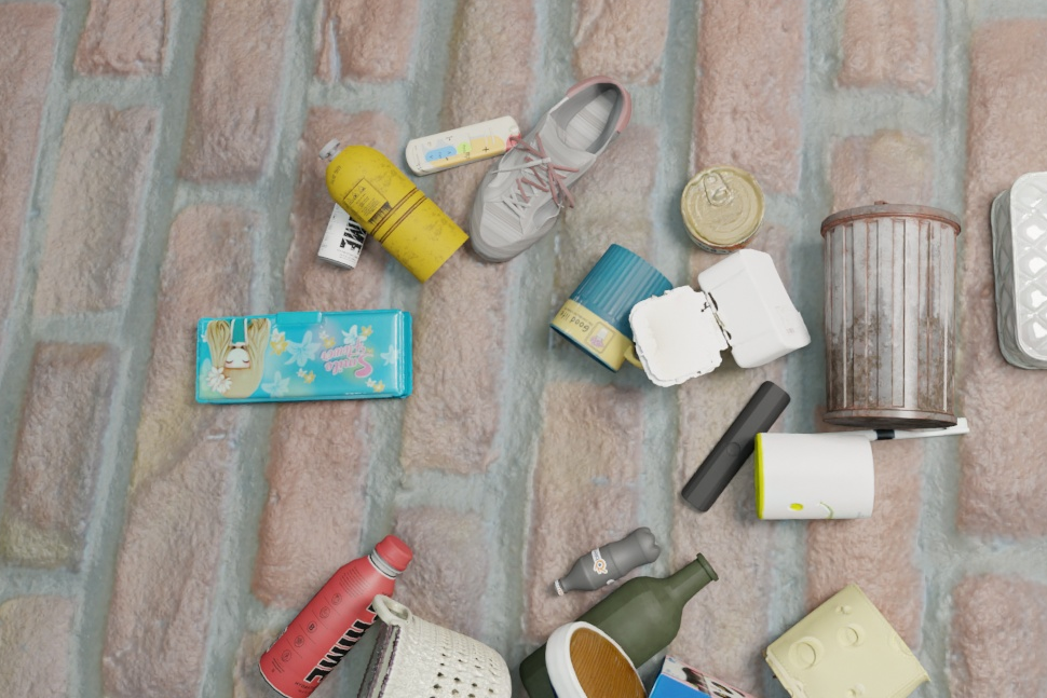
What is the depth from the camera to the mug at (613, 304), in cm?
99.2
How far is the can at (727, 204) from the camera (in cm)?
102.0
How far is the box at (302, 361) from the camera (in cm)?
104.2
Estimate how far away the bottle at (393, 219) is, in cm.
101.3
